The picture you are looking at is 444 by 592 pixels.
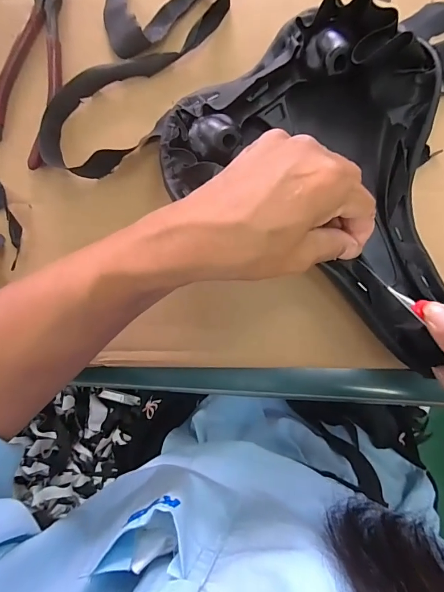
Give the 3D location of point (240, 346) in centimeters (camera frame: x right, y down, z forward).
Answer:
(1.4, 4.0, 30.0)

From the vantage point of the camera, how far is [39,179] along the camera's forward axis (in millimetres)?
278

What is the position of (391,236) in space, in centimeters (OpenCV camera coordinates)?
(10.9, -4.0, 23.6)

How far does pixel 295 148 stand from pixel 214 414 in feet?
1.040

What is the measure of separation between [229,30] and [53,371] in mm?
276

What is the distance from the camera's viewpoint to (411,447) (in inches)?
17.82

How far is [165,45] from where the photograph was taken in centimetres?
25.8

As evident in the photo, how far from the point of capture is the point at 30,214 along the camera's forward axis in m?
0.279

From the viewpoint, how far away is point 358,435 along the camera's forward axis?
433 mm

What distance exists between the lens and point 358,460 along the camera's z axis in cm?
39.8

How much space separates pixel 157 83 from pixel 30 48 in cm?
10.7

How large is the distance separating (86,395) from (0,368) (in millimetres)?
944

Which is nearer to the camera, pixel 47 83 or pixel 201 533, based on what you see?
pixel 201 533

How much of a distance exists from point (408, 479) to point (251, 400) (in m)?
0.182

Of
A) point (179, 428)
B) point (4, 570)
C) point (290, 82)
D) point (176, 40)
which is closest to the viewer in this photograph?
point (4, 570)

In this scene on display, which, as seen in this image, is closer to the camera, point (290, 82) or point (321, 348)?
point (290, 82)

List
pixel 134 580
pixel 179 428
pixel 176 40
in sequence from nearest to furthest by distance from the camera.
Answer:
pixel 134 580
pixel 176 40
pixel 179 428

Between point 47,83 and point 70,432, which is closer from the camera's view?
point 47,83

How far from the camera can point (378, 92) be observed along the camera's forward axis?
0.213 m

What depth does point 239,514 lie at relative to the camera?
252 mm

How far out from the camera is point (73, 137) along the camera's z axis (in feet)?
0.893

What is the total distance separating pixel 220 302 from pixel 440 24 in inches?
10.39

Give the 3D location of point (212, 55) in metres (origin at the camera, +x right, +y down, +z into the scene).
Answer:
(-0.008, -0.191, 0.270)
